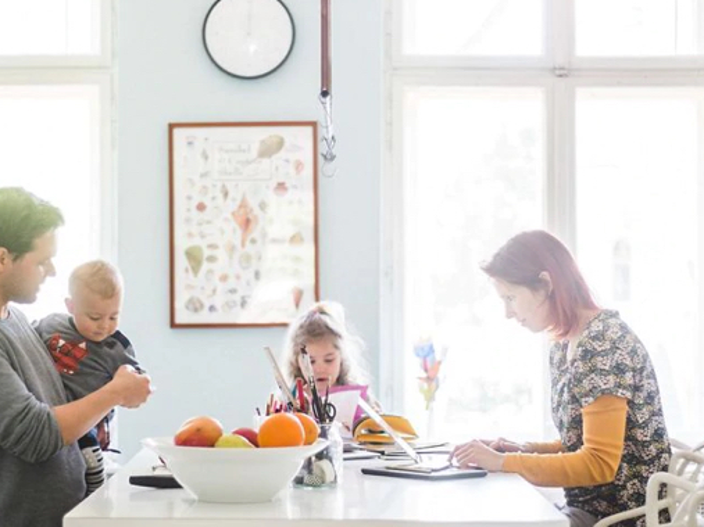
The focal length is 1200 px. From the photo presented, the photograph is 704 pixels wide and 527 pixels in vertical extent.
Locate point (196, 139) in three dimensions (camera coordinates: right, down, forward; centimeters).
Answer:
(-58, -46, 448)

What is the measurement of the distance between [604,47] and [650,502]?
2.57 meters

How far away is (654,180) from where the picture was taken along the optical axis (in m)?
4.76

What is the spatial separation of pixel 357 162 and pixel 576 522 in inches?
78.8

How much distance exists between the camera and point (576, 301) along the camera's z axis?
2.89 metres

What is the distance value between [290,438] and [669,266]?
2.91 metres

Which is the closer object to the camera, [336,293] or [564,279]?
[564,279]

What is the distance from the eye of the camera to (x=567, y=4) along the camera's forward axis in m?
4.72

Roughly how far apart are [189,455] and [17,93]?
2.90 m

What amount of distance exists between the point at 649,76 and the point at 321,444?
2.89 metres

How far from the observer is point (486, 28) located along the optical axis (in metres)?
4.76

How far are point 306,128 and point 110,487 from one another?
7.44ft

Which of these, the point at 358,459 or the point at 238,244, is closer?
the point at 358,459

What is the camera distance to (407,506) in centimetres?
222

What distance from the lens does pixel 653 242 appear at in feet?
15.6

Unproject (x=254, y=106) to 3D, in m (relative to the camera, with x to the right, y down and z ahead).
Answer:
(-0.36, -0.59, 4.49)

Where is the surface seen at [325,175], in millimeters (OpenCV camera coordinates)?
(-99, -329, 4479)

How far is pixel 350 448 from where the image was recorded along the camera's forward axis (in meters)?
3.16

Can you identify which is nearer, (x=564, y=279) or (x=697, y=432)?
(x=564, y=279)

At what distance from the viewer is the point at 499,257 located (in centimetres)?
296

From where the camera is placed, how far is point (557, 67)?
4695 millimetres
